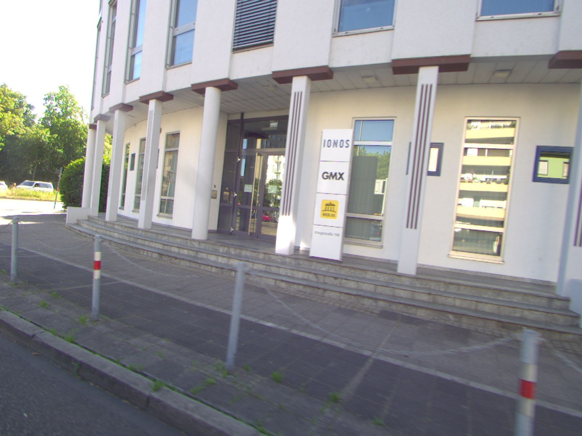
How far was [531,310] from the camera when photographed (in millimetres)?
5391

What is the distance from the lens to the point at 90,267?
673cm

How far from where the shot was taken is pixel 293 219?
723cm

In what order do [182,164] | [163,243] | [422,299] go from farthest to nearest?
[182,164] > [163,243] > [422,299]

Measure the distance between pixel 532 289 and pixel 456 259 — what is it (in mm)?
1385

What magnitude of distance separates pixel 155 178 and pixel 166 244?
7.82 feet

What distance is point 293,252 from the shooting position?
740 cm

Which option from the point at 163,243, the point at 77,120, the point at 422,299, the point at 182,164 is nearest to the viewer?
the point at 422,299

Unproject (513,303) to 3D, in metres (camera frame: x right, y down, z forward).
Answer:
(3.42, 1.27, 5.65)

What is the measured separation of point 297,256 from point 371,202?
84.2 inches

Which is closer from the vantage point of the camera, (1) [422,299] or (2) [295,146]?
(1) [422,299]

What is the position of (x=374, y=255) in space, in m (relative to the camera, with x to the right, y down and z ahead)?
(1.81, 0.81, 7.92)

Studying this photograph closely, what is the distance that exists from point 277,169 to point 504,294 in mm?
9535

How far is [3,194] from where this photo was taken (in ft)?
103

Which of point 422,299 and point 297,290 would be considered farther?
point 297,290

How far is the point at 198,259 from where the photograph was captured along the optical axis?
7.68 meters

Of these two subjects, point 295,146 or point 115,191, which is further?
point 115,191

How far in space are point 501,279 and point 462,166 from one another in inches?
88.7

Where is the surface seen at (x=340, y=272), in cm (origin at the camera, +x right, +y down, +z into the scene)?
(91, 98, 669)

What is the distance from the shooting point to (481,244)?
736cm

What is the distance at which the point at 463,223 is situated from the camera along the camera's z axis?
24.4ft

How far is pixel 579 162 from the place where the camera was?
567 cm

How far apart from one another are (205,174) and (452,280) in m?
5.61
